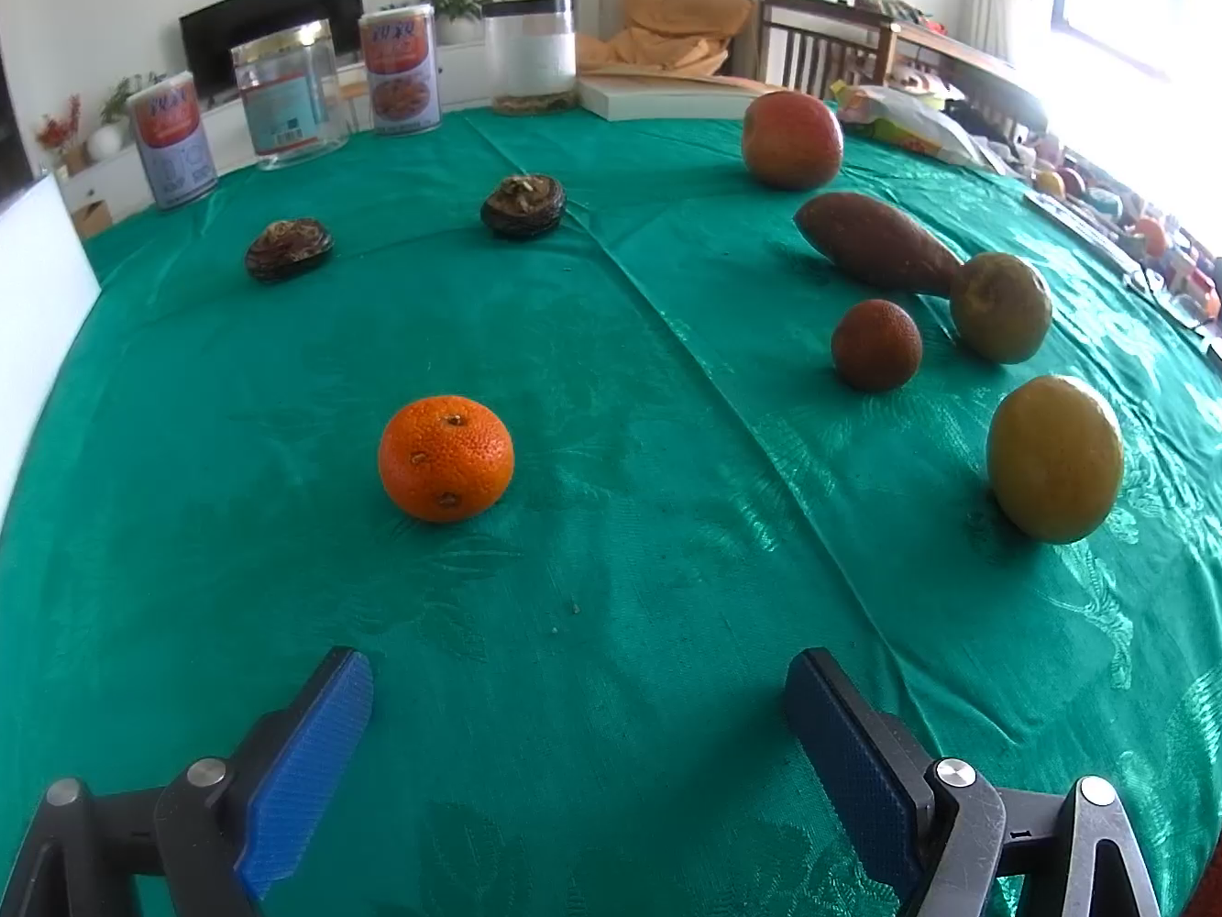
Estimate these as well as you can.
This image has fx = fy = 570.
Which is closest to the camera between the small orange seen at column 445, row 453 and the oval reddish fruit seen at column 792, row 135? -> The small orange
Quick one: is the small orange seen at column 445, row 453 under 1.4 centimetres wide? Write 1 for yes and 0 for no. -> 0
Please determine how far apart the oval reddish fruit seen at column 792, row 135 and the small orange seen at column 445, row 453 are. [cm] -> 28.4 centimetres
